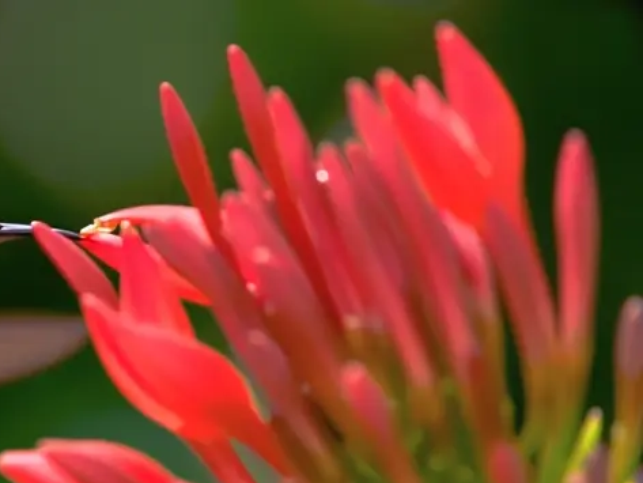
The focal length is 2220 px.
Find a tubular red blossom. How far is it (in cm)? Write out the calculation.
Pixel: (416, 230)
Edges: (359, 83), (465, 380)
Apparent size = √((465 − 359)² + (380 − 83)²) = 315 px
True size ≈ 4.0 cm
Depth = focal length × true size / apparent size = 2220 × 4.0 / 315 = 28.2 cm
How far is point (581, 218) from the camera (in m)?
0.288
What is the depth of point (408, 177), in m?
0.279
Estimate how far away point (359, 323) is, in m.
0.284
